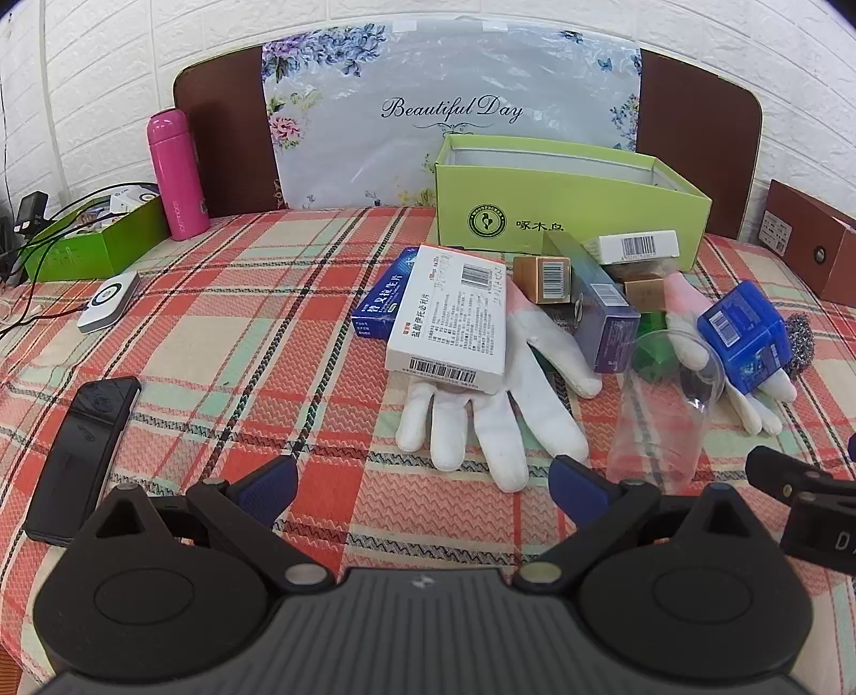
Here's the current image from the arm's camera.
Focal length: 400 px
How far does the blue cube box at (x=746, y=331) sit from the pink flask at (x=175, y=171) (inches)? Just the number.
25.7
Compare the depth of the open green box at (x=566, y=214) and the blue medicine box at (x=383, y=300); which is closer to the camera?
blue medicine box
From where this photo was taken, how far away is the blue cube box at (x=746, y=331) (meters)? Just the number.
0.203
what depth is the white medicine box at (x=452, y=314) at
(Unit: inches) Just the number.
9.4
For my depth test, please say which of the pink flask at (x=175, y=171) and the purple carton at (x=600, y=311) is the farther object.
pink flask
